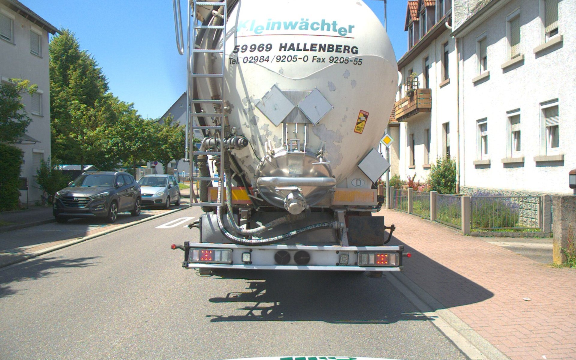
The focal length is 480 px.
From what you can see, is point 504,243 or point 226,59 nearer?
point 226,59

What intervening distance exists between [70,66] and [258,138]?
4273 centimetres

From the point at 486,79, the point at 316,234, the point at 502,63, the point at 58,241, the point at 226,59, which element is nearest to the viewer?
the point at 226,59

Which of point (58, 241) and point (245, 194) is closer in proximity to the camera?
point (245, 194)

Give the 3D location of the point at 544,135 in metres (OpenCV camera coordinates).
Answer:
(7.15, -1.12, 13.73)

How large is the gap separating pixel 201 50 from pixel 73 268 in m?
4.92

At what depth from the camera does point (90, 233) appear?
13.3 meters

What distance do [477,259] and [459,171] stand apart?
1194 cm

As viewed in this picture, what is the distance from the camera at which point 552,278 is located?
6.75m

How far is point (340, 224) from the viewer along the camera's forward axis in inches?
210

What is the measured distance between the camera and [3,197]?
18062 millimetres

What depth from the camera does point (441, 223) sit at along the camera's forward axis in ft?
44.7

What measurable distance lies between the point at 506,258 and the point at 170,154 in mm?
27402

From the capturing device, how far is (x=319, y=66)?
5148 millimetres

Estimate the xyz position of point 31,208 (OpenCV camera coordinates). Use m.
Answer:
(-11.51, 1.30, 21.31)

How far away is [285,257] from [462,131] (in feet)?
53.5

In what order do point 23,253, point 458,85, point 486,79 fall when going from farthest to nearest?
1. point 458,85
2. point 486,79
3. point 23,253

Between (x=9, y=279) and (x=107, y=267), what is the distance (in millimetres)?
1467

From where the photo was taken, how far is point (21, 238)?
39.9 ft

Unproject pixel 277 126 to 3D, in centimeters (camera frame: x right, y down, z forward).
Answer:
(-17, -51, 518)

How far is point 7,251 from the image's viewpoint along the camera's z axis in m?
10.2

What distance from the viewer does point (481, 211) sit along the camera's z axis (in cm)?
1295

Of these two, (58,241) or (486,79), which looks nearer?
(58,241)
